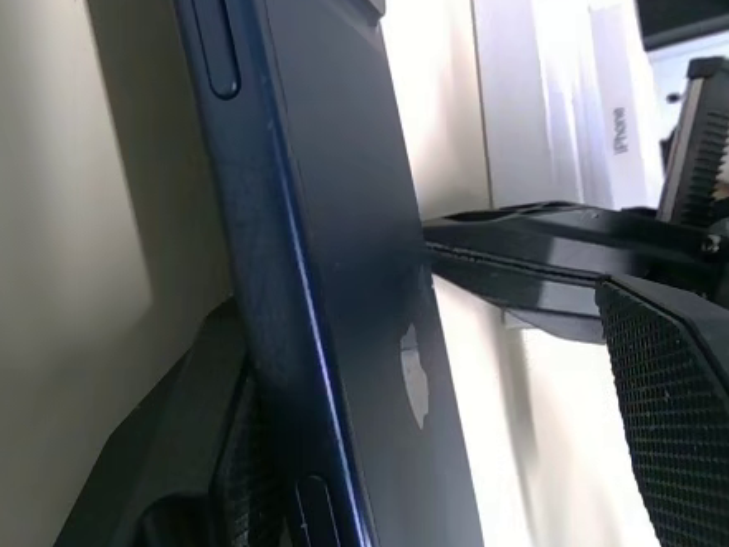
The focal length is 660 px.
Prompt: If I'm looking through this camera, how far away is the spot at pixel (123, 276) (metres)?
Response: Around 0.076 metres.

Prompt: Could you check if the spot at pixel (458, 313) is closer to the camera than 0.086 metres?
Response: No.

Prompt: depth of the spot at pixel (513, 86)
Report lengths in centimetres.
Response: Around 21.5 centimetres.

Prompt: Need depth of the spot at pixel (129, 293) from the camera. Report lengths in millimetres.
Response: Around 76 millimetres.

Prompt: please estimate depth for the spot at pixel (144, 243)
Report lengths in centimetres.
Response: Around 7.9 centimetres.

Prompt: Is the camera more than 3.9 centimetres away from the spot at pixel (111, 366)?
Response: Yes.

